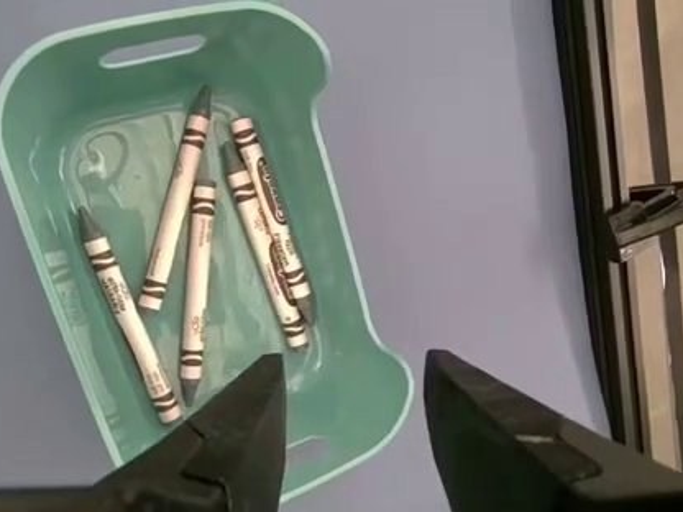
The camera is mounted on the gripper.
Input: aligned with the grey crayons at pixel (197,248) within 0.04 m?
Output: No.
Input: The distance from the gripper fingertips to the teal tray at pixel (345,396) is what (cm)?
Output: The separation between the fingertips and the teal tray at pixel (345,396) measures 11.4 cm.
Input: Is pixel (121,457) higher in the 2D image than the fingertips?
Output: No.
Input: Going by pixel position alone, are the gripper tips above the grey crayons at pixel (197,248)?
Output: No.
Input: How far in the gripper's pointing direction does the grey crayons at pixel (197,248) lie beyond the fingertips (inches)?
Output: For the fingertips to be even with the grey crayons at pixel (197,248), the arm must advance 4.5 in.
